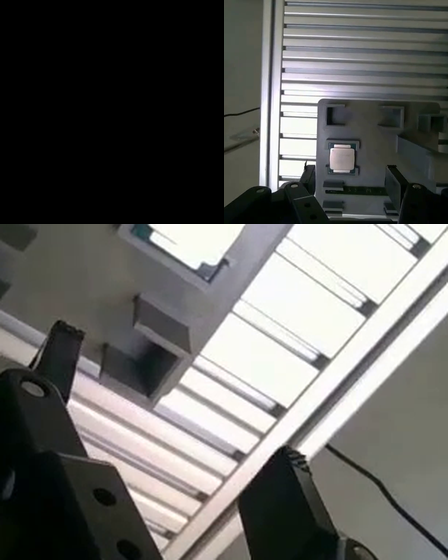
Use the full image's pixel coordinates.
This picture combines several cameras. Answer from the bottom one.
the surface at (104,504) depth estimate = 8.3 centimeters
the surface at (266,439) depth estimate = 37.0 centimeters
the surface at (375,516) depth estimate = 152.3 centimeters
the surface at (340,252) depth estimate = 32.1 centimeters
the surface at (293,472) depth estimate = 14.0 centimeters
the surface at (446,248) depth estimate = 32.6 centimeters
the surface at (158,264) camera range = 30.3 centimeters
